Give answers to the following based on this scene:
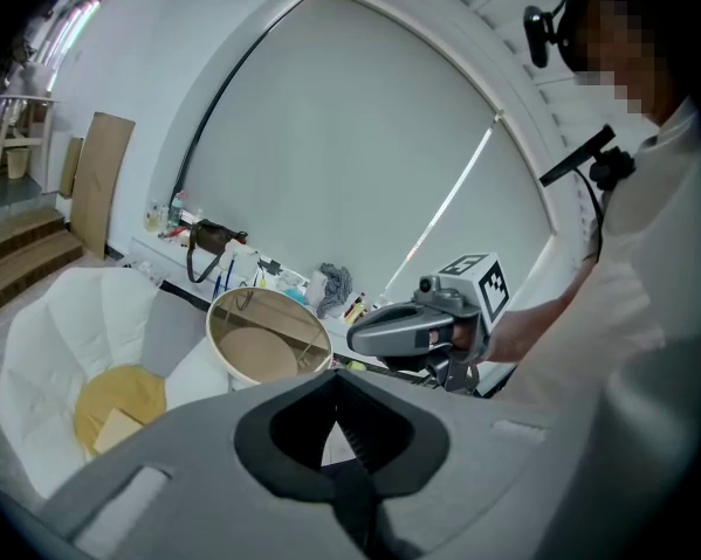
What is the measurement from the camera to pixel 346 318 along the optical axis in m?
1.329

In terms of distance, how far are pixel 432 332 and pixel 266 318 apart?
1.144 meters

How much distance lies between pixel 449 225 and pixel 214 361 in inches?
67.15

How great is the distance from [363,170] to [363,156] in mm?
92

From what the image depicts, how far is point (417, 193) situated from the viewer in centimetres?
115.9

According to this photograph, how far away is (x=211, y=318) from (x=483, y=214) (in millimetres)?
2008

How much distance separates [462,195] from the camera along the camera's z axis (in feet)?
3.989

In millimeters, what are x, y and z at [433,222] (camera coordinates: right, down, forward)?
(640, -442, 1270)

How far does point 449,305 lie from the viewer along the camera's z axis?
0.568 ft

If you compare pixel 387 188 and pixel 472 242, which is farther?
pixel 472 242

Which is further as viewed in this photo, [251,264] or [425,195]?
[425,195]

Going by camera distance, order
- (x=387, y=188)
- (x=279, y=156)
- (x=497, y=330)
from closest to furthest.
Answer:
(x=497, y=330)
(x=279, y=156)
(x=387, y=188)

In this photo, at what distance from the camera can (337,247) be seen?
4.031 feet

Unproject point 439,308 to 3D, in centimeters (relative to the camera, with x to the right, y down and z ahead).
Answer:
(9.6, 3.0, 17.9)

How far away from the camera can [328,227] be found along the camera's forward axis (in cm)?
116.3

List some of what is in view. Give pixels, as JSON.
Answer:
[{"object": "book", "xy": [115, 430]}]

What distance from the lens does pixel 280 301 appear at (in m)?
1.065

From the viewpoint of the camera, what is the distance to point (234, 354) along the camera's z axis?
0.771 m
